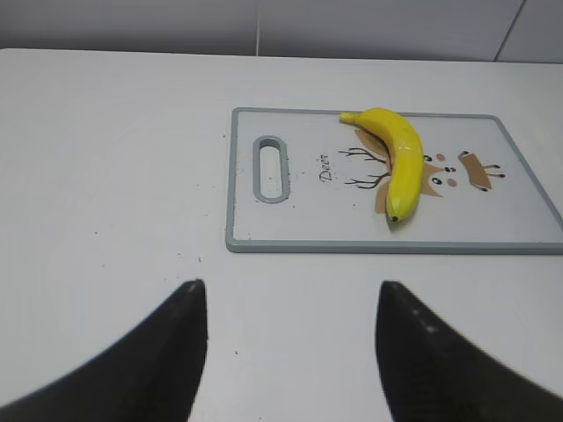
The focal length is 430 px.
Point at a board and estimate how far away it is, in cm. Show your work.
Pixel: (528, 219)
Opposite edges: (229, 180), (539, 182)
Span in pixels = √((539 − 229)² + (182 − 180)²) = 310 px
True span ≈ 36.0 cm
Distance from the camera = focal length × true span ÷ span in pixels = 430 × 36.0 ÷ 310 = 49.9 cm
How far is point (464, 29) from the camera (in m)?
0.662
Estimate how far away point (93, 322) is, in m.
0.359
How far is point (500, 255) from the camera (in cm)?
44.3
